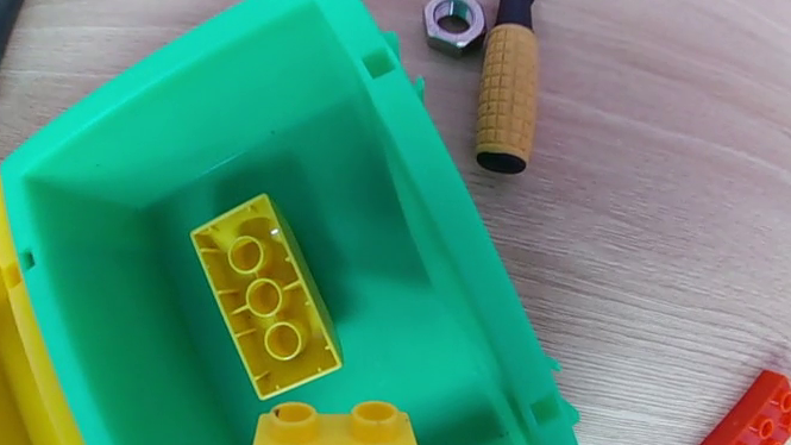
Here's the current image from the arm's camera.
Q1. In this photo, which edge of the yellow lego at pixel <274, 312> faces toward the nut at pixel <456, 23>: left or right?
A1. right

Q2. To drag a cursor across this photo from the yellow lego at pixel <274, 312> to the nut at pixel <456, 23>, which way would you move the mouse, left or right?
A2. right

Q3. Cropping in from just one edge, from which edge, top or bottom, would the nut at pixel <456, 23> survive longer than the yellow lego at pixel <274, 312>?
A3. bottom

